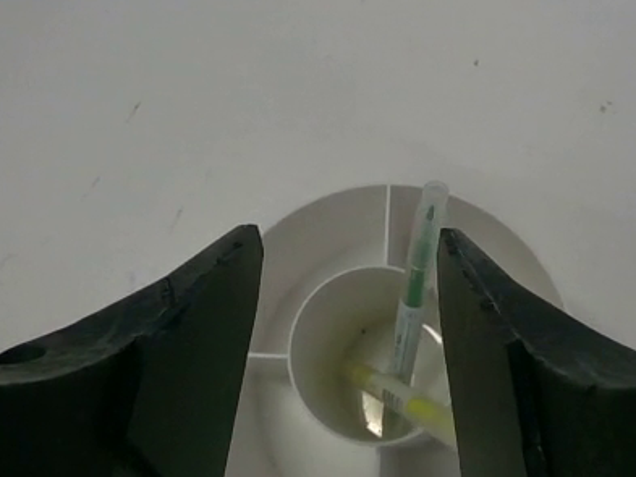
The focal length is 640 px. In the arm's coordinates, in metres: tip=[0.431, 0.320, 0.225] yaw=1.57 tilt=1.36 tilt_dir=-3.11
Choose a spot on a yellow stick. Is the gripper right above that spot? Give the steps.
Yellow stick: at (405, 396)
Where the gripper would land: (395, 336)
Gap right in the picture: about 0.005 m
Gap up in the picture: about -0.023 m
Picture right, in the arm's axes = (cos(yaw), sin(yaw)) = (cos(1.57), sin(1.57)) = (0.001, 1.000)
Picture up, in the arm's axes = (-sin(yaw), cos(yaw)) = (-1.000, 0.001)
Move = gap right * picture right + gap up * picture up = 0.005 * (0.001, 1.000) + (-0.023) * (-1.000, 0.001) = (0.023, 0.005) m
Target = tip + move = (0.431, 0.320) + (0.023, 0.005) = (0.454, 0.325) m
Length of the move = sqrt(0.023^2 + 0.005^2) = 0.024 m
Lined up (within 0.02 m)? 0.024 >= 0.02, so no
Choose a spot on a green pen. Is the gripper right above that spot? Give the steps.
Green pen: at (416, 254)
Where the gripper would land: (395, 336)
Gap right in the picture: about 0.010 m
Gap up in the picture: about 0.026 m
Picture right, in the arm's axes = (cos(yaw), sin(yaw)) = (cos(1.57), sin(1.57)) = (0.001, 1.000)
Picture up, in the arm's axes = (-sin(yaw), cos(yaw)) = (-1.000, 0.001)
Move = gap right * picture right + gap up * picture up = 0.010 * (0.001, 1.000) + 0.026 * (-1.000, 0.001) = (-0.026, 0.010) m
Target = tip + move = (0.431, 0.320) + (-0.026, 0.010) = (0.405, 0.330) m
Length of the move = sqrt((-0.026)^2 + 0.010^2) = 0.028 m
Lined up (within 0.02 m)? 0.028 >= 0.02, so no
